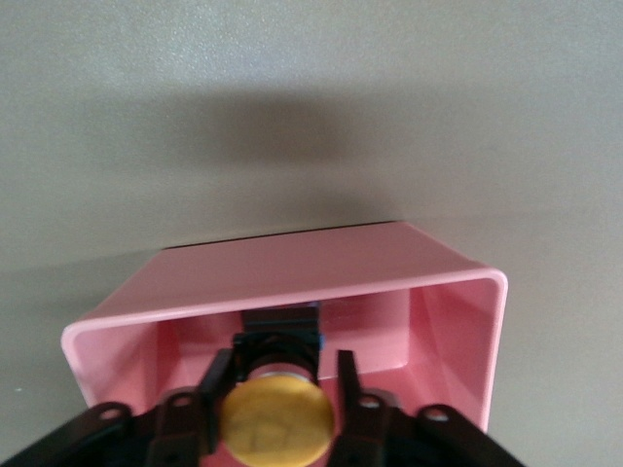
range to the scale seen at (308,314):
no scale visible
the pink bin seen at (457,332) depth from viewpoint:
16 cm
